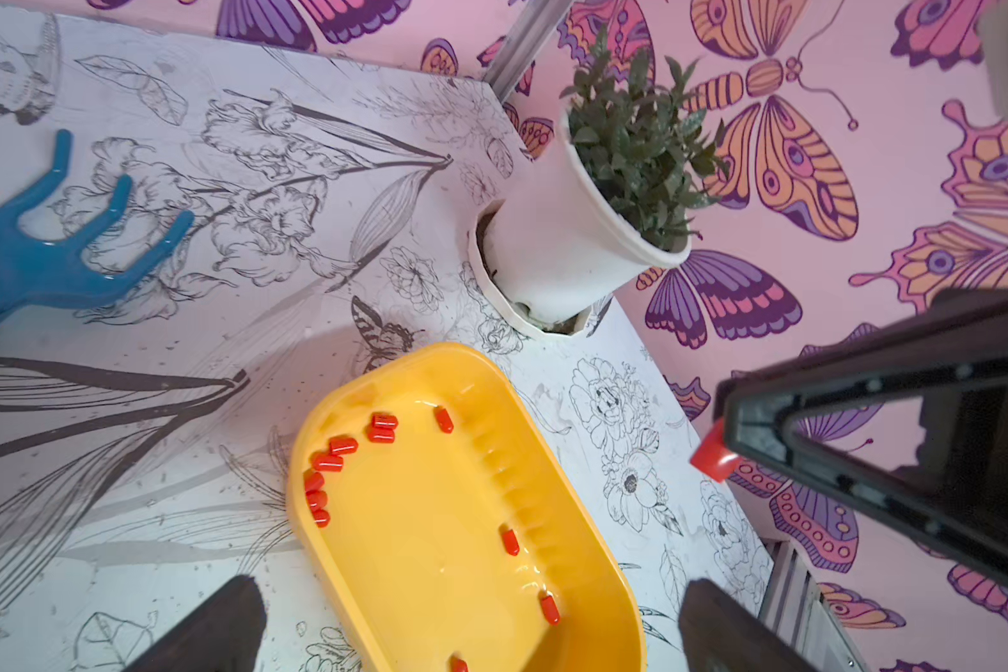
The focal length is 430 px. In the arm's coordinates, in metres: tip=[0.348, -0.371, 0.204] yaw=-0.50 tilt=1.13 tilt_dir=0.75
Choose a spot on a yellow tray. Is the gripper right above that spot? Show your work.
Yellow tray: at (428, 588)
Spot straight below the gripper: (275, 632)
Offset right in the image ≈ 0.090 m
Offset up in the image ≈ 0.025 m
Image right, in the arm's axes = (cos(yaw), sin(yaw)) = (cos(-0.50), sin(-0.50)) = (0.878, -0.479)
Image up, in the arm's axes = (-sin(yaw), cos(yaw)) = (0.479, 0.878)
Move = offset right × image right + offset up × image up = 0.090 × (0.878, -0.479) + 0.025 × (0.479, 0.878) = (0.091, -0.021) m
Target = tip + move = (0.348, -0.371) + (0.091, -0.021) = (0.439, -0.392) m
Distance to move = √(0.091² + (-0.021)²) = 0.093 m
Lined up (within 0.02 m)? 0.093 ≥ 0.02, so no
